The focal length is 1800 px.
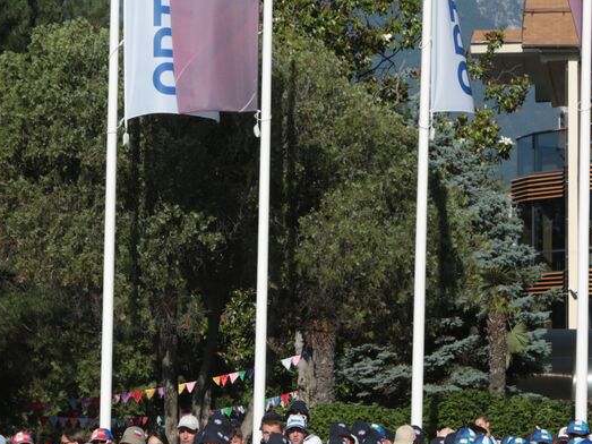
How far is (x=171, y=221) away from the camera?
26.1 m

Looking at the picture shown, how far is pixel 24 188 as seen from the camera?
26410 millimetres

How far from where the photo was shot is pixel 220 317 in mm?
30297

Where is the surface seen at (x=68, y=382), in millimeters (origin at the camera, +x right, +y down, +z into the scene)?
(-3858, 2716, 30500)

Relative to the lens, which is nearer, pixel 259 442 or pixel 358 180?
pixel 259 442

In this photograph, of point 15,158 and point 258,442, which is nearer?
point 258,442

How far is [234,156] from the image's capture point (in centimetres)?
2667

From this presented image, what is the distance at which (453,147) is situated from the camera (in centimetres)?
4251

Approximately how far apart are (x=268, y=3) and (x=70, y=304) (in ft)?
30.3

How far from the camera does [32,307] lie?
2914 centimetres

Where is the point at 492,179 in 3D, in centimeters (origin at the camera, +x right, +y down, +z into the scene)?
(490, -106, 4503)

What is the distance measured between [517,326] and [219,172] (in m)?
16.7

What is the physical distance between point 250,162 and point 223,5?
5.82m

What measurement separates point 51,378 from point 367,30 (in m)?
15.4

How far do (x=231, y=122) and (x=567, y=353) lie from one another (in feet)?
59.3

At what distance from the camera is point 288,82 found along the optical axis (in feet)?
87.9

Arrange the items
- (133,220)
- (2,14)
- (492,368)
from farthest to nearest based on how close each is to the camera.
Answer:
(492,368), (2,14), (133,220)

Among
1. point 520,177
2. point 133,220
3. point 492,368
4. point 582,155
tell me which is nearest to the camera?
point 582,155

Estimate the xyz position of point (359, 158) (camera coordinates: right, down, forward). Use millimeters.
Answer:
(945, -954, 26955)

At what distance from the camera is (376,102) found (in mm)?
29252

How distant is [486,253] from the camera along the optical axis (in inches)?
1638

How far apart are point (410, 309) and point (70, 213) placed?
5.50 meters

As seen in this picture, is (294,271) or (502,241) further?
(502,241)
